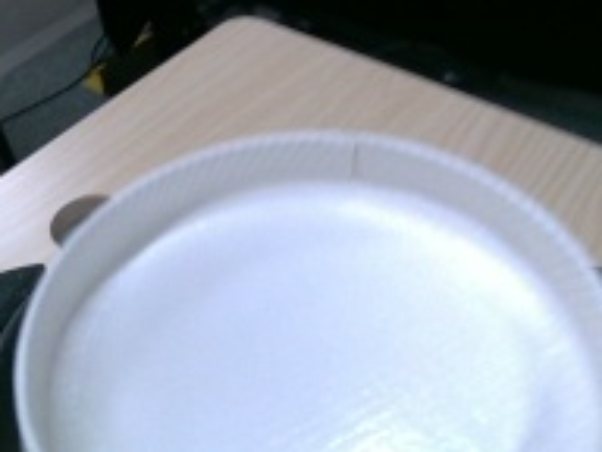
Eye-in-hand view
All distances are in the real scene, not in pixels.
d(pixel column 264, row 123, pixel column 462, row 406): 16.8 inches
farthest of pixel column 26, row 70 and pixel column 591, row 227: Pixel column 26, row 70
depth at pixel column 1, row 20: 62.5 inches
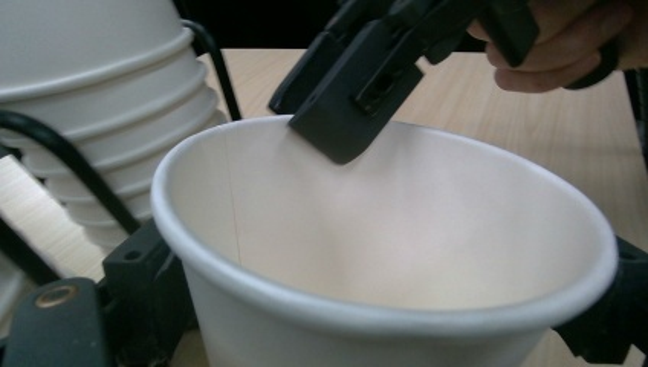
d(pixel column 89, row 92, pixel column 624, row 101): 15.5 inches
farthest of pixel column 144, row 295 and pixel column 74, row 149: Pixel column 74, row 149
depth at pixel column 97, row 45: 4.4 inches
